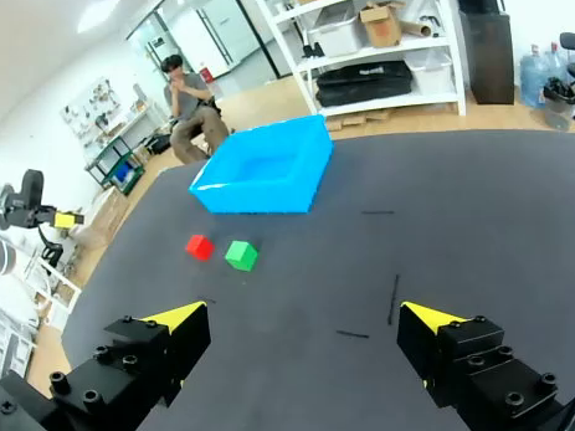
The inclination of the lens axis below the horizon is 40°.
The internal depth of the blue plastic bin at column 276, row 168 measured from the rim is 7 cm.
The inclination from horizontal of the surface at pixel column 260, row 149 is 84°.
